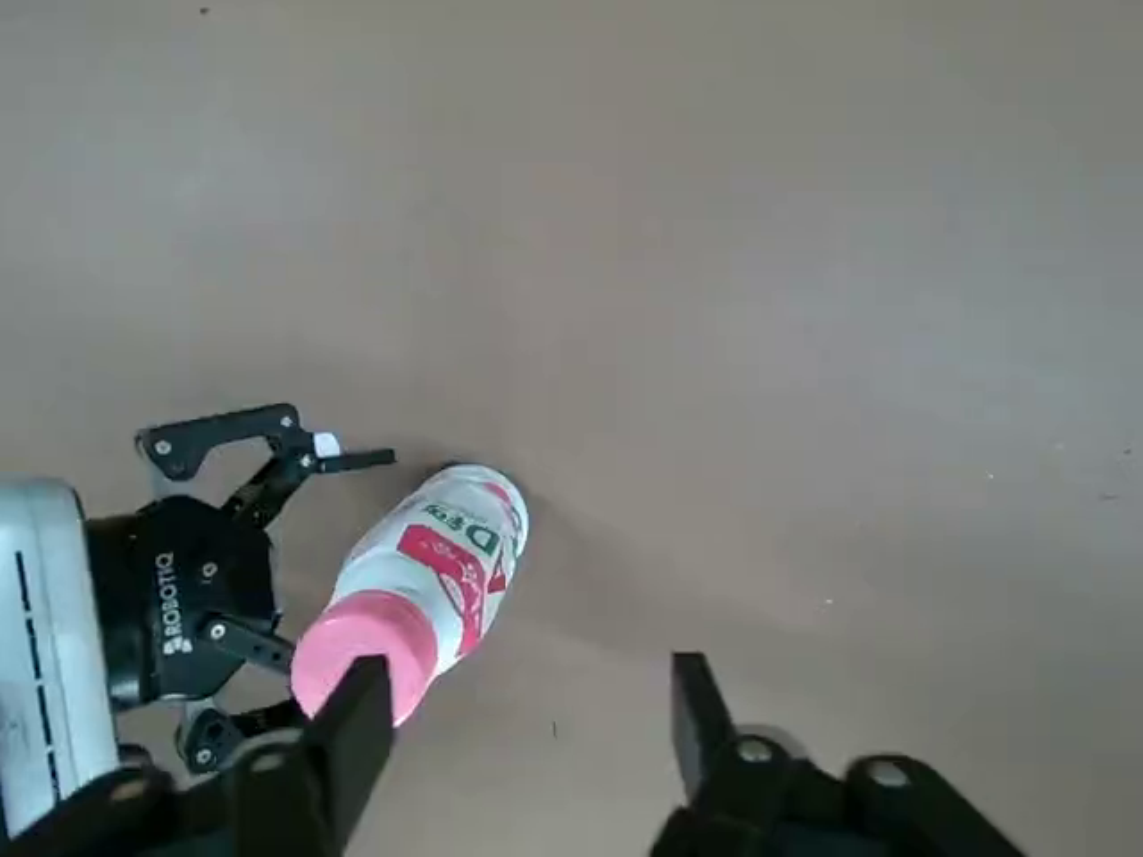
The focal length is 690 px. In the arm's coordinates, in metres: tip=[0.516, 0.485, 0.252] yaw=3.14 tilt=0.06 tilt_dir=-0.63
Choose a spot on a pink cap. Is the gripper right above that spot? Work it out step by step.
Pink cap: at (367, 624)
Going straight down, the gripper lands at: (579, 492)
Offset right in the image ≈ -0.052 m
Offset up in the image ≈ -0.003 m
Image right, in the arm's axes = (cos(yaw), sin(yaw)) = (cos(3.14), sin(3.14)) = (-1.000, 0.002)
Image up, in the arm's axes = (-sin(yaw), cos(yaw)) = (-0.002, -1.000)
Move = offset right × image right + offset up × image up = -0.052 × (-1.000, 0.002) + (-0.003) × (-0.002, -1.000) = (0.052, 0.003) m
Target = tip + move = (0.516, 0.485) + (0.052, 0.003) = (0.568, 0.488) m
Distance to move = √(0.052² + 0.003²) = 0.052 m
Lined up (within 0.02 m)? 0.052 ≥ 0.02, so no
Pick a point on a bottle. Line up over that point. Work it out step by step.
Bottle: at (422, 584)
Going straight down, the gripper lands at: (579, 492)
Offset right in the image ≈ -0.043 m
Offset up in the image ≈ 0.000 m
Image right, in the arm's axes = (cos(yaw), sin(yaw)) = (cos(3.14), sin(3.14)) = (-1.000, 0.002)
Image up, in the arm's axes = (-sin(yaw), cos(yaw)) = (-0.002, -1.000)
Move = offset right × image right + offset up × image up = -0.043 × (-1.000, 0.002) + 0.000 × (-0.002, -1.000) = (0.043, 0.000) m
Target = tip + move = (0.516, 0.485) + (0.043, 0.000) = (0.559, 0.485) m
Distance to move = √(0.043² + 0.000²) = 0.043 m
Already lined up (within 0.02 m)? 0.043 ≥ 0.02, so no
